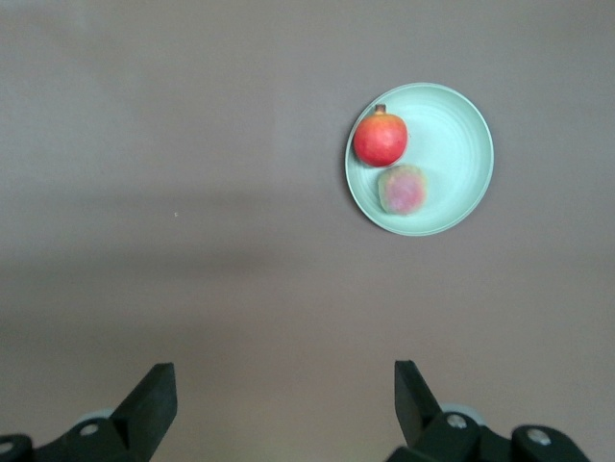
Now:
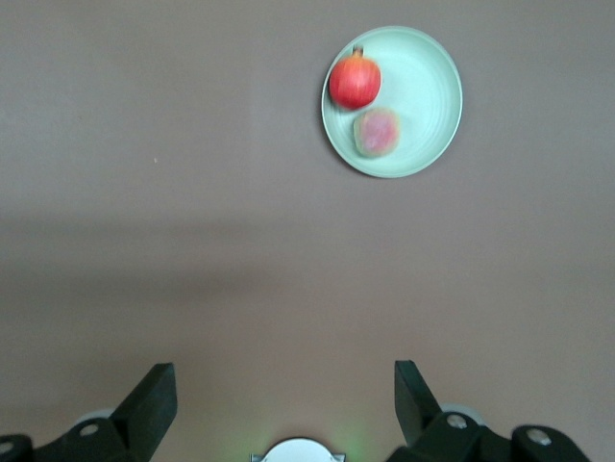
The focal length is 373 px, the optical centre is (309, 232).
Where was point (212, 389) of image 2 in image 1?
[233, 441]
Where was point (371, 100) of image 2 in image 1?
[398, 156]
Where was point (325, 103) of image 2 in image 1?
[349, 161]
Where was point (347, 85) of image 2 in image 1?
[373, 142]
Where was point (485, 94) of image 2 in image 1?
[518, 148]
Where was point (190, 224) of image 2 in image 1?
[212, 280]
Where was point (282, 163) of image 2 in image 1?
[304, 219]
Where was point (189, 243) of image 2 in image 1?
[211, 298]
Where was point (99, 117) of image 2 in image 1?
[121, 176]
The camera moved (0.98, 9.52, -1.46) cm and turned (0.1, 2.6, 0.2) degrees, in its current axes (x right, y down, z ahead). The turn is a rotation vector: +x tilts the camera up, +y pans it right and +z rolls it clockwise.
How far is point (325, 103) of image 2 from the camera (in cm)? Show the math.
In image 1: (349, 161)
Lens distortion: small
With the camera's turn undone = (349, 161) rotated by (-0.1, -2.6, -0.2) degrees = (332, 162)
Disparity in y = 162 − 103 = 59 px
Pixels from centre = 162 − 232 = -70 px
Depth = (focal length × move down − pixels from centre × move ahead) ÷ disparity = (373 × 9.52 − (-70) × (-1.46)) ÷ 59 = (3550.96 − 102.2) ÷ 59 = 3448.76 ÷ 59 = 58.5 cm
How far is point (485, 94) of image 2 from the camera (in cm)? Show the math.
In image 1: (518, 148)
Lens distortion: small
With the camera's turn undone = (518, 148) rotated by (-0.1, -2.6, -0.2) degrees = (496, 150)
Disparity in y = 150 − 94 = 56 px
Pixels from centre = 150 − 232 = -82 px
Depth = (focal length × move down − pixels from centre × move ahead) ÷ disparity = (373 × 9.52 − (-82) × (-1.46)) ÷ 56 = (3550.96 − 119.72) ÷ 56 = 3431.24 ÷ 56 = 61.3 cm
